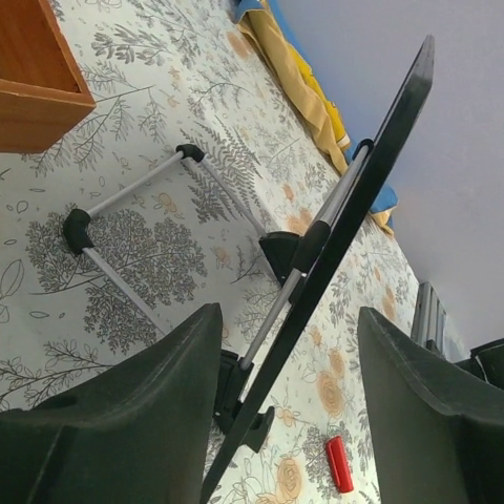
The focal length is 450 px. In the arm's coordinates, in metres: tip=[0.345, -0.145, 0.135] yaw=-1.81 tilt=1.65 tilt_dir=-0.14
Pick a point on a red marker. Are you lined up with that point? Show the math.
Red marker: at (334, 446)
Going straight down, the gripper lands at: (71, 424)
Error right in the image: about 0.211 m
Error up in the image: about 0.066 m (measured in the arm's xy plane; from this camera angle, the point appears below the landing spot)
Image right, in the arm's axes = (cos(yaw), sin(yaw)) = (cos(-1.81), sin(-1.81)) = (-0.237, -0.972)
Image up, in the arm's axes = (-sin(yaw), cos(yaw)) = (0.972, -0.237)
Move = error right * image right + error up * image up = 0.211 * (-0.237, -0.972) + 0.066 * (0.972, -0.237) = (0.014, -0.221) m
Goal = tip + move = (0.345, -0.145) + (0.014, -0.221) = (0.359, -0.366) m
Length of the move = sqrt(0.014^2 + (-0.221)^2) = 0.221 m
Lined up (within 0.02 m)? 0.221 >= 0.02, so no
